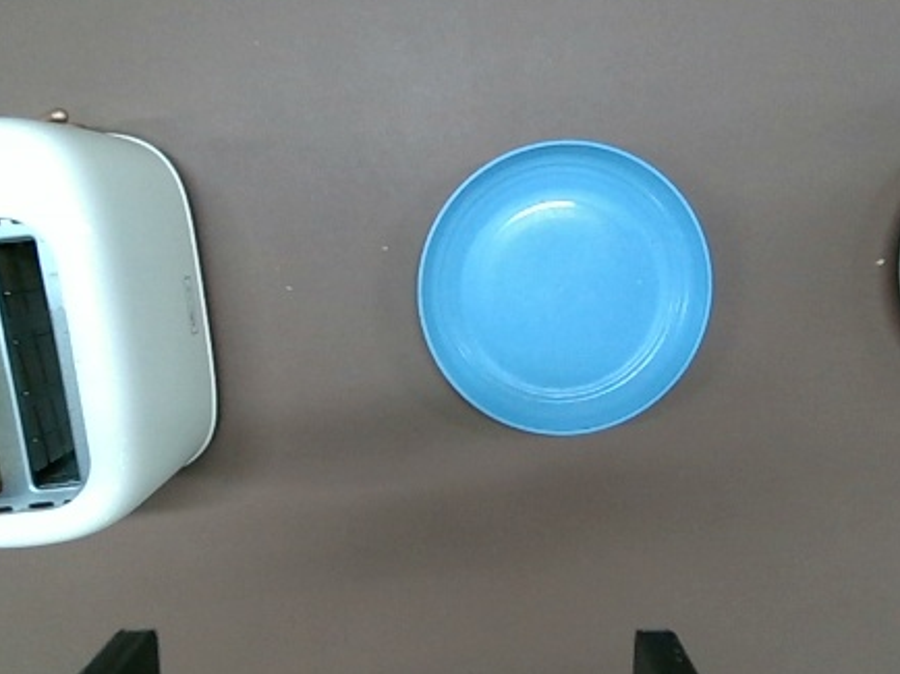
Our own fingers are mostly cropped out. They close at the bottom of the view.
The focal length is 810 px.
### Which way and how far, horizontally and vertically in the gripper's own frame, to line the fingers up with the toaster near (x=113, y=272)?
163 mm to the left / 76 mm up

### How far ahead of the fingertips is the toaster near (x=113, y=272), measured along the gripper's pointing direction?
approximately 253 mm

